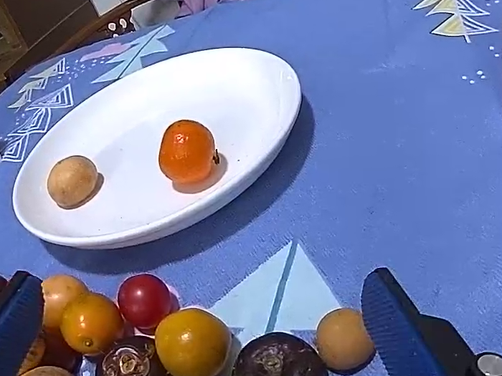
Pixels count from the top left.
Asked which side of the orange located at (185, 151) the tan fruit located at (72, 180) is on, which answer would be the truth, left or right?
left
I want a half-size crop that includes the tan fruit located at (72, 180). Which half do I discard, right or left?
right
